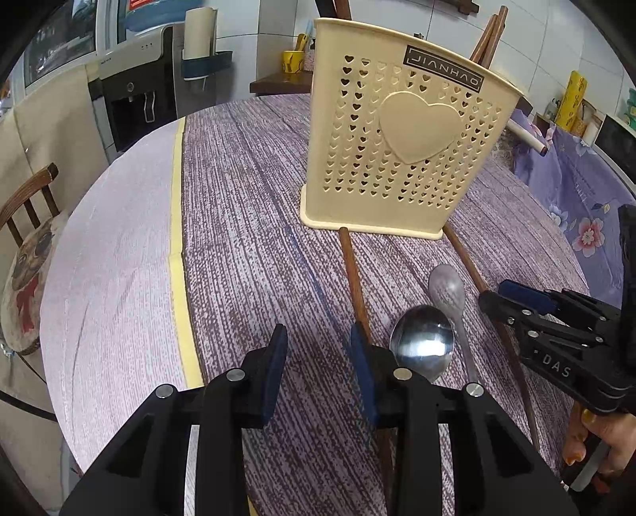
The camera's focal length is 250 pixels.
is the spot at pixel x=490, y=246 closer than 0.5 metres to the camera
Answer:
Yes.
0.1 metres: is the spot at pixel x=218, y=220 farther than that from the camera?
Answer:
Yes.
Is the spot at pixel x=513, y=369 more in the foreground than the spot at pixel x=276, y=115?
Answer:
Yes.
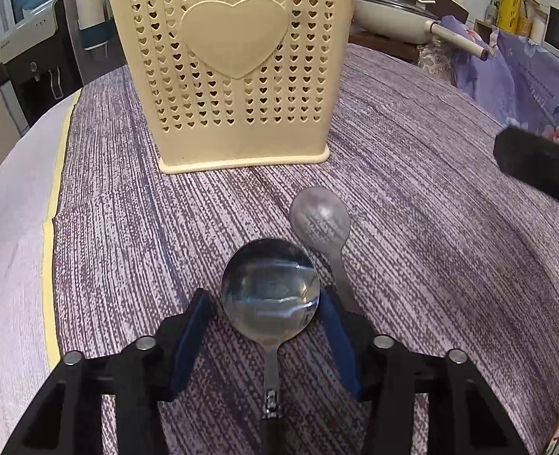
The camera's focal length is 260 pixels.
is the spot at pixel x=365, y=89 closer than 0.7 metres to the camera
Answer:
Yes.
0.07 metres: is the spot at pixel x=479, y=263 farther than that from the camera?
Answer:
Yes.
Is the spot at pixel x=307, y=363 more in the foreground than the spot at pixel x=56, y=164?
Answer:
Yes.
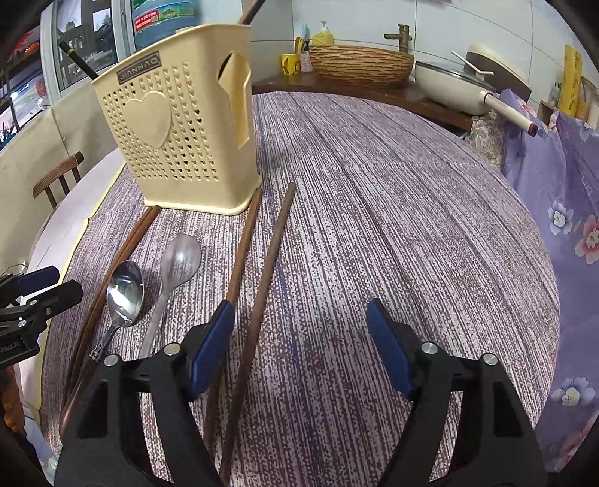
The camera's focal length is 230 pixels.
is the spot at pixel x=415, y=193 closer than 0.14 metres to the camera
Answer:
No.
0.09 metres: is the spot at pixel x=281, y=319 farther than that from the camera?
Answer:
Yes.
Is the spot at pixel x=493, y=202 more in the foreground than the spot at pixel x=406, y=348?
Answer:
No.
